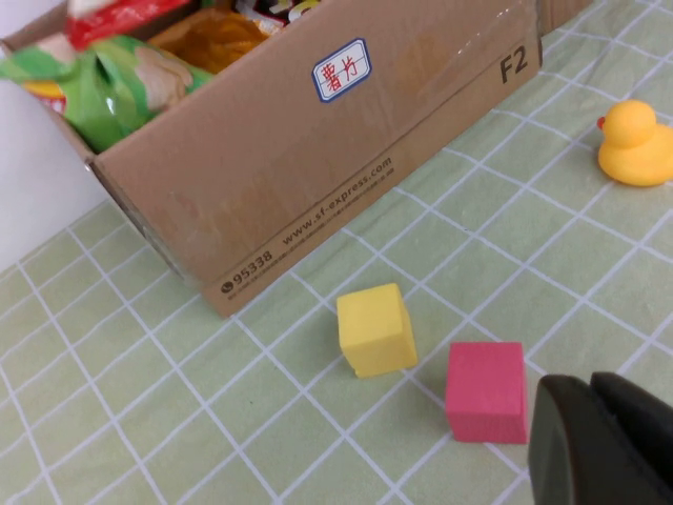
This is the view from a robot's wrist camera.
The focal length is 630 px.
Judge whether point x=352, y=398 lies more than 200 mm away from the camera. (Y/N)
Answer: Y
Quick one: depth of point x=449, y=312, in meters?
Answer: approximately 0.37 m
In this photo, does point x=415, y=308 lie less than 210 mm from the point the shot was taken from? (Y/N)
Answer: N
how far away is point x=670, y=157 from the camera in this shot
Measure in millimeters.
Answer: approximately 371 mm
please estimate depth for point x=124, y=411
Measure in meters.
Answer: approximately 0.40 m
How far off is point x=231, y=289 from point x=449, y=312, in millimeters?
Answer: approximately 137 mm
